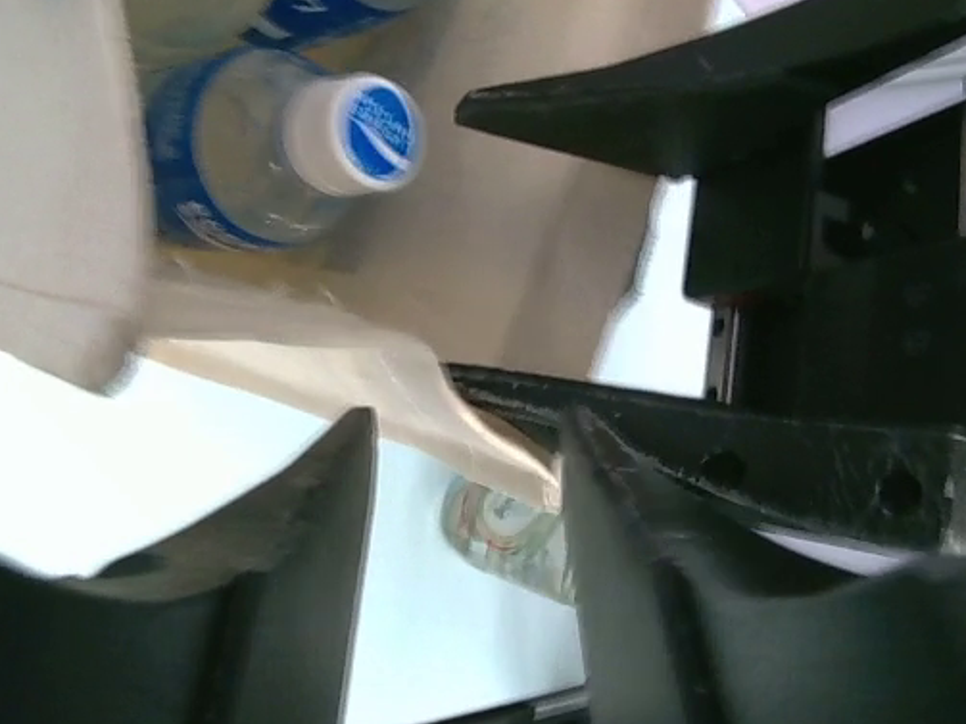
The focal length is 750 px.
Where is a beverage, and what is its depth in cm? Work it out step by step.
Position in the image: (269, 143)
Opposite edges: (274, 50), (298, 245)
Apparent size = √((298 − 274)² + (245 − 50)²) = 196 px
Actual size ≈ 5.7 cm
Distance from the camera = focal length × actual size / apparent size = 750 × 5.7 / 196 = 21.8 cm
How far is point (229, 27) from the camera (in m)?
0.214
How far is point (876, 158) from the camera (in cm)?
17.7
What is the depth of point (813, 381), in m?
0.166
